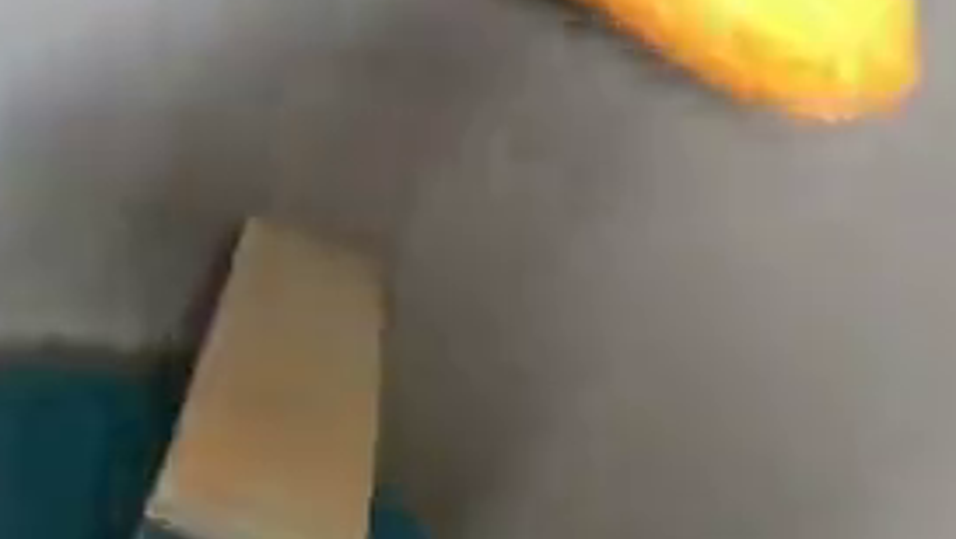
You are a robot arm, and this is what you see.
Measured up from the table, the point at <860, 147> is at 0.0 cm.
